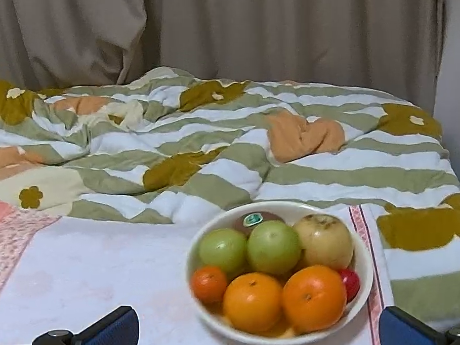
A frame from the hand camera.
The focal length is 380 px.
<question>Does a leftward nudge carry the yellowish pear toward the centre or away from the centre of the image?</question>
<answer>toward the centre</answer>
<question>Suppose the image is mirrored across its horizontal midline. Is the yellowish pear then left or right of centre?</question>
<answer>right</answer>
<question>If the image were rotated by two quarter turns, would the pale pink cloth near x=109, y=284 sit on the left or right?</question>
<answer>right</answer>
